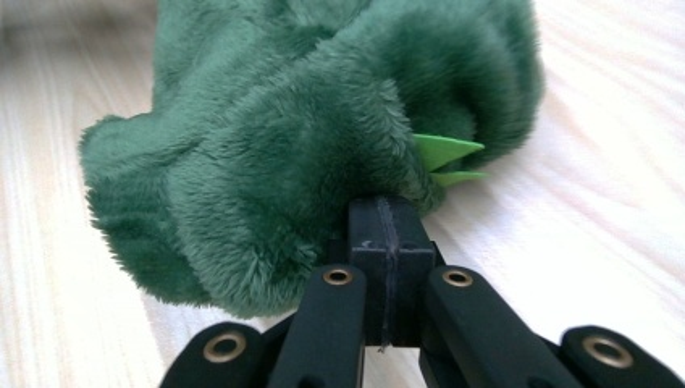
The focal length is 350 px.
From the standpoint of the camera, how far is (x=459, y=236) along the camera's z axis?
13.1 centimetres

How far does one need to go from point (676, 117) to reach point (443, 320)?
14.8 centimetres

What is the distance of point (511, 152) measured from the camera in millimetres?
141

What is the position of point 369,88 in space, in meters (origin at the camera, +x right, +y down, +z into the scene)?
(0.008, -0.030, 0.100)

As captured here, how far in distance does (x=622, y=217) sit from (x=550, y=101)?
0.057m

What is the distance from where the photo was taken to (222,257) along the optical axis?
0.086 metres

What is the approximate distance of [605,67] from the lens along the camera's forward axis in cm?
15.5

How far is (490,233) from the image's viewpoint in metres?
0.129

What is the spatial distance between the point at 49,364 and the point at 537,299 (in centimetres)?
18.0

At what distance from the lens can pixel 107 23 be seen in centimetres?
24.0

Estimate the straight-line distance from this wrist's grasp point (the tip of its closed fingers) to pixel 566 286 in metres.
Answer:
0.071

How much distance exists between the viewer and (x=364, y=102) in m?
0.100

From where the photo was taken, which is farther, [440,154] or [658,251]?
[658,251]

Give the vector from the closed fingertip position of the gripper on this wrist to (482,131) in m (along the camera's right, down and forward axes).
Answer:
(0.043, -0.029, 0.017)

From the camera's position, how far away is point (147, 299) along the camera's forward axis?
0.139 meters

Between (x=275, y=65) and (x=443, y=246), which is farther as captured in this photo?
(x=443, y=246)

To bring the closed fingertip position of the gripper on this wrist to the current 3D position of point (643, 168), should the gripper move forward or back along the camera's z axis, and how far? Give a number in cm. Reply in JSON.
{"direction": "forward", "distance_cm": 1.9}

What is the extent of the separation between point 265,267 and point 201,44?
0.232 feet

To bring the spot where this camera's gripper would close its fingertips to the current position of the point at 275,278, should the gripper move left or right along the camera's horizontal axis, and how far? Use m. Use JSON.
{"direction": "left", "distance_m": 0.025}

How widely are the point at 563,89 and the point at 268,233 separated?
0.144m

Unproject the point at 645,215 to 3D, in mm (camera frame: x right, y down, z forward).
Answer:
(107, 8, 123)

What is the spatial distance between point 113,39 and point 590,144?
0.278 m

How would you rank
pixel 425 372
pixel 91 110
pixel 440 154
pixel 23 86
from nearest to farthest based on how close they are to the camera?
1. pixel 425 372
2. pixel 440 154
3. pixel 91 110
4. pixel 23 86

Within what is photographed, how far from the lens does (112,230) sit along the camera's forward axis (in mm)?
86

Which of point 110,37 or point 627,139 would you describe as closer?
point 627,139

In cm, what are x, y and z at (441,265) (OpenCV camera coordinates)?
(2.1, 1.5, 7.4)

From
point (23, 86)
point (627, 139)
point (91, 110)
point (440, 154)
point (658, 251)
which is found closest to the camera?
point (440, 154)
